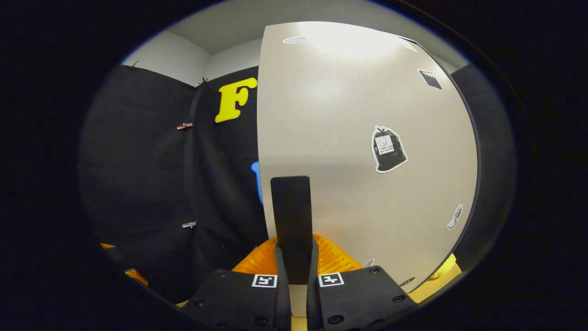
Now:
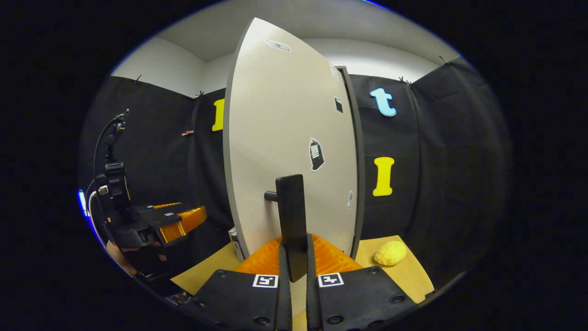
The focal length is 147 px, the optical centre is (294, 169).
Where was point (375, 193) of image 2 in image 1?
hidden
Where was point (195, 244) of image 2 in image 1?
[196, 260]
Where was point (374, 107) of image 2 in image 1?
hidden
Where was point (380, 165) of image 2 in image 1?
hidden
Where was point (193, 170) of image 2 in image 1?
[190, 172]
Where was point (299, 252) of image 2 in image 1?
on the gripper
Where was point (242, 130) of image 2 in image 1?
moved
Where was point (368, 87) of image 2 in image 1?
hidden
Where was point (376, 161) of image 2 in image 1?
hidden
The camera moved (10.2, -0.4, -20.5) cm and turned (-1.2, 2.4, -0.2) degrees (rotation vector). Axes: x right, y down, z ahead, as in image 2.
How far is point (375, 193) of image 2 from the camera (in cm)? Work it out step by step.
Same point in image 1: hidden, so can't triangulate
Depth by eye ≈ 75.3 cm
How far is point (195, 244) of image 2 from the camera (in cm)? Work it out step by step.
Same point in image 1: (196, 260)
Lens distortion: too large to triangulate
Depth by eye ≈ 80.7 cm
